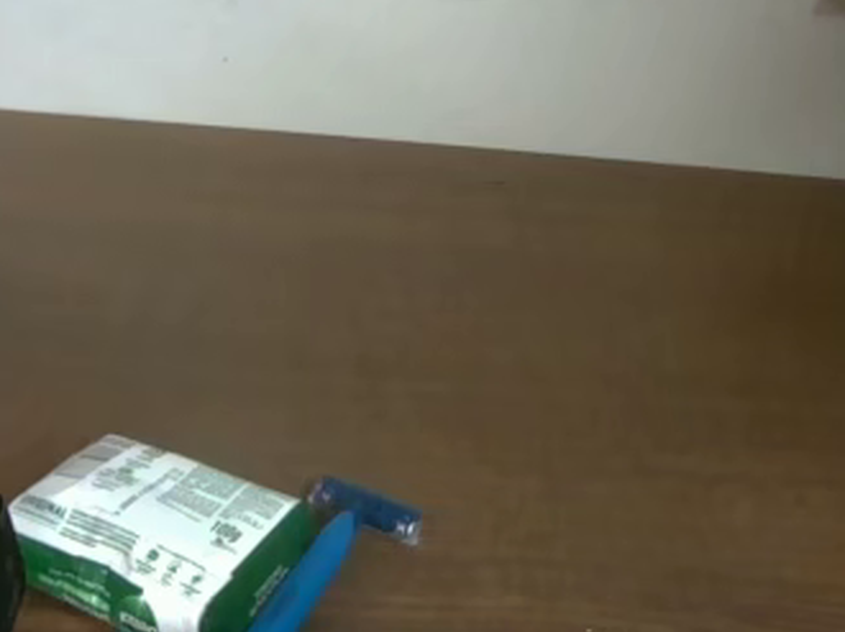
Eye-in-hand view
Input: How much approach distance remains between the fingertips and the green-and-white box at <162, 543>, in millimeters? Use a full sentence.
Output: Moving straight along its axis, the tool tip reaches the level of the green-and-white box at <162, 543> after 115 millimeters.
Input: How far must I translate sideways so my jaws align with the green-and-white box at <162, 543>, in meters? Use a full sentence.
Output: The off-center distance of the green-and-white box at <162, 543> from the gripper centerline is 0.076 meters left.
